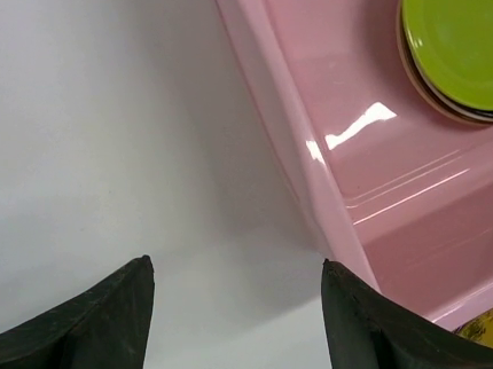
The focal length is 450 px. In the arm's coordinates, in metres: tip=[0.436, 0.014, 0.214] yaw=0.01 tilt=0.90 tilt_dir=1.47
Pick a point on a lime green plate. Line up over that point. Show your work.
Lime green plate: at (491, 20)
Spot straight below the gripper: (215, 244)
Gap right in the picture ≈ 0.213 m
Gap up in the picture ≈ 0.171 m
Picture right, in the arm's axes = (cos(yaw), sin(yaw)) = (cos(0.01), sin(0.01)) = (1.000, 0.010)
Picture up, in the arm's axes = (-sin(yaw), cos(yaw)) = (-0.010, 1.000)
Move = gap right · picture right + gap up · picture up = 0.213 · (1.000, 0.010) + 0.171 · (-0.010, 1.000) = (0.211, 0.173) m
New position = tip + move = (0.436, 0.014) + (0.211, 0.173) = (0.647, 0.187) m
Length of the move = √(0.211² + 0.173²) = 0.273 m
Lined up already (within 0.02 m)? 0.273 ≥ 0.02, so no
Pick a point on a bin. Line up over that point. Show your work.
Bin: at (347, 111)
Spot straight below the gripper: (215, 244)
Gap right in the picture ≈ 0.106 m
Gap up in the picture ≈ 0.104 m
Picture right, in the arm's axes = (cos(yaw), sin(yaw)) = (cos(0.01), sin(0.01)) = (1.000, 0.010)
Picture up, in the arm's axes = (-sin(yaw), cos(yaw)) = (-0.010, 1.000)
Move = gap right · picture right + gap up · picture up = 0.106 · (1.000, 0.010) + 0.104 · (-0.010, 1.000) = (0.105, 0.105) m
New position = tip + move = (0.436, 0.014) + (0.105, 0.105) = (0.541, 0.119) m
Length of the move = √(0.105² + 0.105²) = 0.148 m
Lined up already (within 0.02 m)? 0.148 ≥ 0.02, so no
